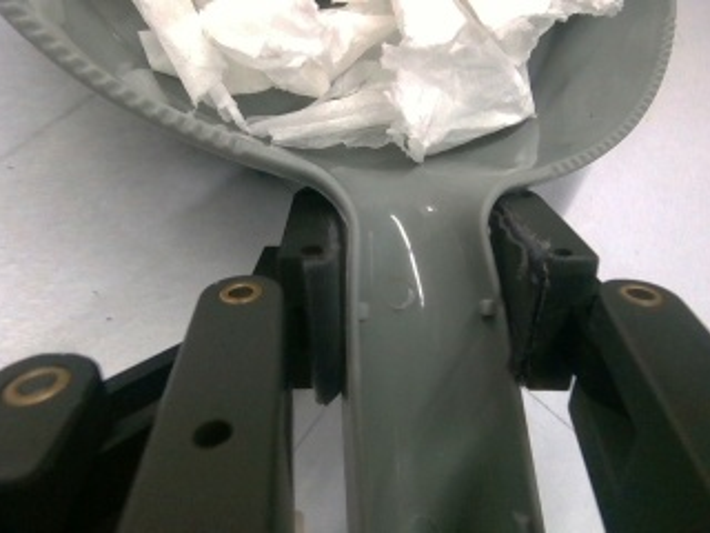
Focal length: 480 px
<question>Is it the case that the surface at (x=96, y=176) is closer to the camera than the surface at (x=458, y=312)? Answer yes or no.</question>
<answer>No.</answer>
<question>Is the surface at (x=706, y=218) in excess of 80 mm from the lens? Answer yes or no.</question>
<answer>Yes.</answer>
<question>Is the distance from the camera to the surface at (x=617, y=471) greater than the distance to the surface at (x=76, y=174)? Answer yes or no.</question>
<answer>No.</answer>
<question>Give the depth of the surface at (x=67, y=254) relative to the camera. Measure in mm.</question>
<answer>108 mm.</answer>
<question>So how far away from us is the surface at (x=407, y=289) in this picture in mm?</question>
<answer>88 mm.</answer>
